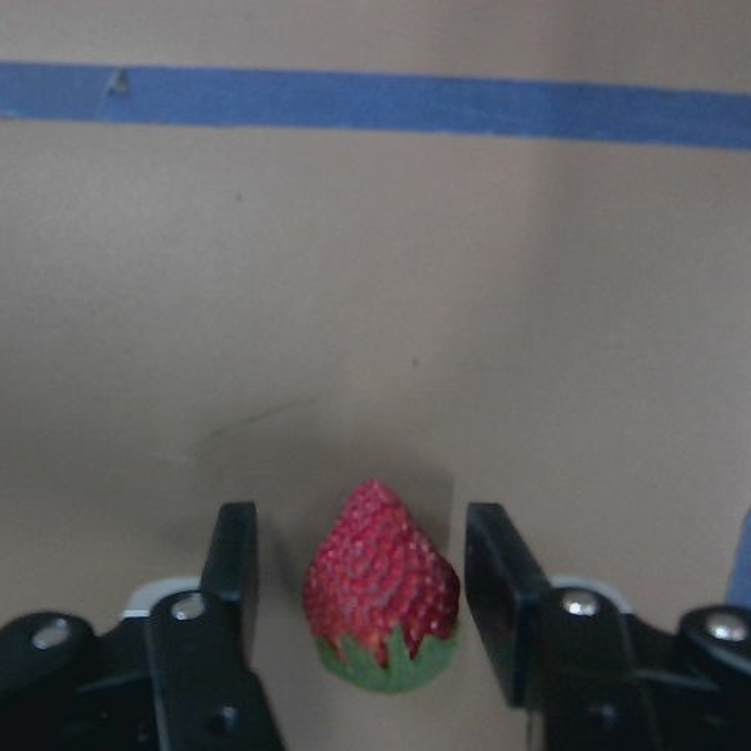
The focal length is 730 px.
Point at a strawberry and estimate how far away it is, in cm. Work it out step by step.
Location: (382, 593)
Edge pixels: (328, 537), (434, 675)
Size in pixels = √((434 - 328)² + (675 - 537)²) = 174 px
True size ≈ 3.2 cm
Distance = focal length × true size / size in pixels = 730 × 3.2 / 174 = 13.4 cm
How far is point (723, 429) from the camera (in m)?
0.150
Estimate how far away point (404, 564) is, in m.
0.137
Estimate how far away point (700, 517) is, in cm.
15.5
